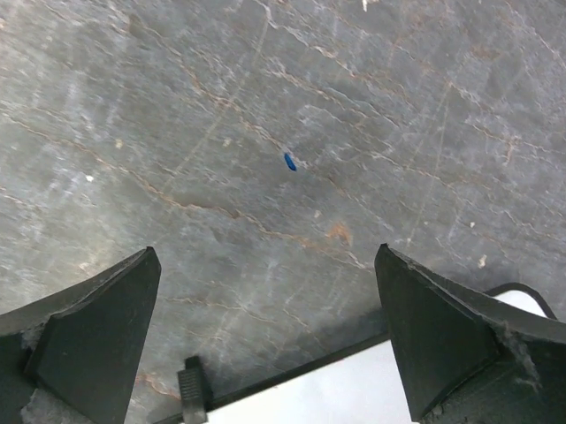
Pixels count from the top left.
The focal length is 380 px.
Q: The spot at pixel 181,288 is how far from the camera (cm)?
A: 22.9
Q: Does the camera see the spot at pixel 214,377 at a greater distance than the spot at pixel 61,262? (yes/no)
A: Yes.
Q: I'm trying to figure out if the spot at pixel 495,352 or the spot at pixel 121,180 is closer to the camera. Which?
A: spot at pixel 495,352
Q: What is the depth value of the spot at pixel 330,201 (cm)?
A: 24.4
Q: Camera-to-spot at pixel 525,89 range (cm)?
A: 26.6
